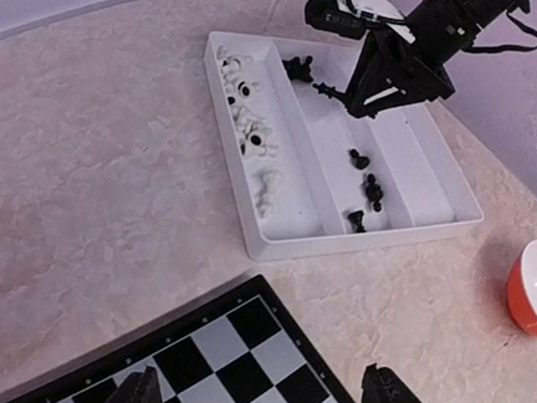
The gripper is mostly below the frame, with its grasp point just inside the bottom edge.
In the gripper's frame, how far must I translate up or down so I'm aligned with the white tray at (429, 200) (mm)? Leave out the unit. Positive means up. -149
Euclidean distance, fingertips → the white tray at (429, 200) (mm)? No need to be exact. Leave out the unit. 427
